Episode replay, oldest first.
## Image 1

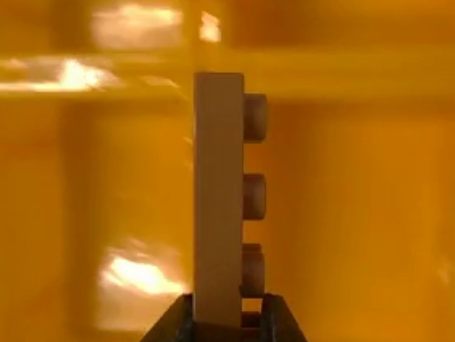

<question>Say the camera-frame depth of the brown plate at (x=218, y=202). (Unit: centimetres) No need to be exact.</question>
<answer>13 cm</answer>
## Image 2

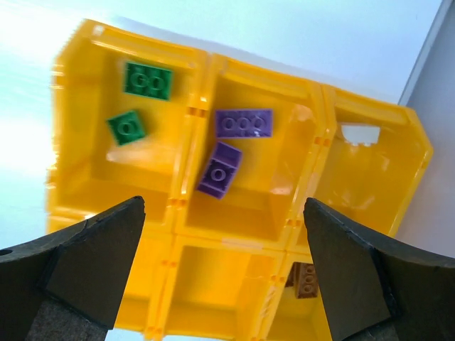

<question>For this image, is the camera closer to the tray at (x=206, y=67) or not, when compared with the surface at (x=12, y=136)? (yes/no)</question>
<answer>Yes</answer>
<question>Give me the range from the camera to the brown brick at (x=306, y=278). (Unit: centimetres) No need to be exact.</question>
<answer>39 cm</answer>
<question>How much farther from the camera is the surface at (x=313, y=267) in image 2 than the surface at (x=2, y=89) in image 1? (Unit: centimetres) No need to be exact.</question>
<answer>9 cm</answer>
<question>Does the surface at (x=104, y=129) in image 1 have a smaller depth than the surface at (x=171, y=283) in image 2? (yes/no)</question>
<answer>No</answer>
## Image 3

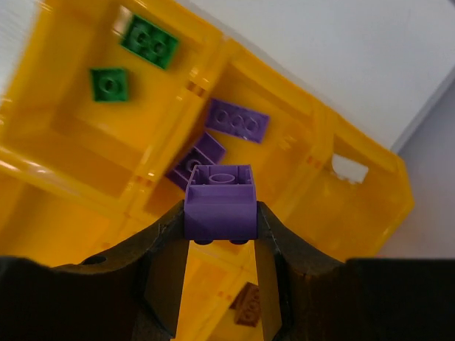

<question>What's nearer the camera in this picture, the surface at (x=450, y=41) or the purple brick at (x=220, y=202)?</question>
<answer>The purple brick at (x=220, y=202)</answer>
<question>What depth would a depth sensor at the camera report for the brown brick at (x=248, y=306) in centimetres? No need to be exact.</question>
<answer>37 cm</answer>
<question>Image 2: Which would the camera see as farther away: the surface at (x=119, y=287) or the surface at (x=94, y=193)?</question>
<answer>The surface at (x=94, y=193)</answer>
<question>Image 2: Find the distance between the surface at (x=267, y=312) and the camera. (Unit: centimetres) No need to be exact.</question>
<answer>32 cm</answer>
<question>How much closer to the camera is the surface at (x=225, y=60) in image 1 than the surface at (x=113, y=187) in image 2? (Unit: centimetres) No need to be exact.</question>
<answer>5 cm</answer>
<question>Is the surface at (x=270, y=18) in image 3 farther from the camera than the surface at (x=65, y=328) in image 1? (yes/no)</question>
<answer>No</answer>
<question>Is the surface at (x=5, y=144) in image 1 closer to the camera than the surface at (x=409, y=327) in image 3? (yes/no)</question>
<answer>No</answer>
